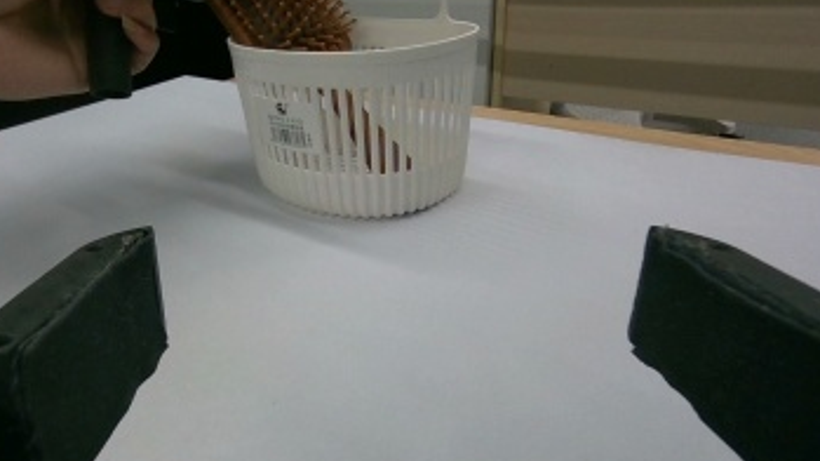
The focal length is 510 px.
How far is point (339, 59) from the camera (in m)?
0.261
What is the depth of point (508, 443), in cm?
17.2
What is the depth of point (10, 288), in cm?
27.0
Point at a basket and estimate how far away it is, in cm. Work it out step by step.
Pixel: (372, 154)
Edges: (242, 104), (474, 54)
Apparent size = √((474 - 242)² + (104 - 54)²) = 237 px
Physical size ≈ 14.2 cm
Distance from the camera = focal length · physical size / apparent size = 510 · 14.2 / 237 = 30.6 cm
